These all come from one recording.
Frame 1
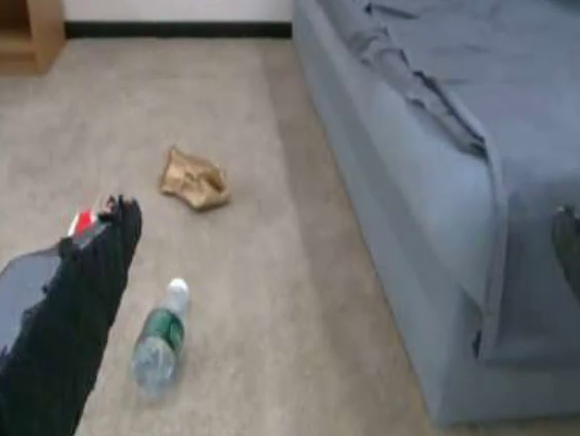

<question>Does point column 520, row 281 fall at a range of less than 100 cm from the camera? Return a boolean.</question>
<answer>True</answer>
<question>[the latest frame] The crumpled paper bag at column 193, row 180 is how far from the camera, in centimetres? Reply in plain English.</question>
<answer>The camera's distance to the crumpled paper bag at column 193, row 180 comes out to 106.4 cm.</answer>
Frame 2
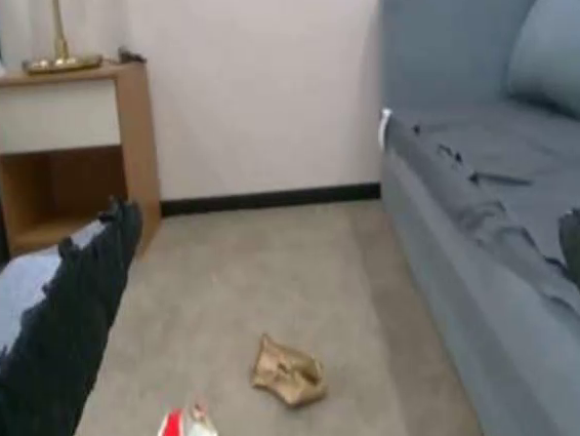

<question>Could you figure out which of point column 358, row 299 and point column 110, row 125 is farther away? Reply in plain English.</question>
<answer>From the camera's viewpoint, the farther of point column 358, row 299 and point column 110, row 125 is point column 110, row 125.</answer>
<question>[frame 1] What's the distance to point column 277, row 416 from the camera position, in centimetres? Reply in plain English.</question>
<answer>From the lens, point column 277, row 416 is about 68.8 cm away.</answer>
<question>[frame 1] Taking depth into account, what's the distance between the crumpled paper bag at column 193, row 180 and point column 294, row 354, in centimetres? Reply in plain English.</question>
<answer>A straight line from the crumpled paper bag at column 193, row 180 to point column 294, row 354 would be 42.0 cm long.</answer>
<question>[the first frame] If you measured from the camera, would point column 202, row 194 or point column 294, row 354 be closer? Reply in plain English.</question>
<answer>Of point column 294, row 354 and point column 202, row 194, the one nearer the lens is point column 294, row 354.</answer>
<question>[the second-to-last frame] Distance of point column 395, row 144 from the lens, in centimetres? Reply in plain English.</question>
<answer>From the look of it, point column 395, row 144 is 69.2 cm from the camera.</answer>
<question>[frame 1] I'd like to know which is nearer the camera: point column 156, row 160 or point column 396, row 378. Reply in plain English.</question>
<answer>Of point column 156, row 160 and point column 396, row 378, the shallower in depth is point column 396, row 378.</answer>
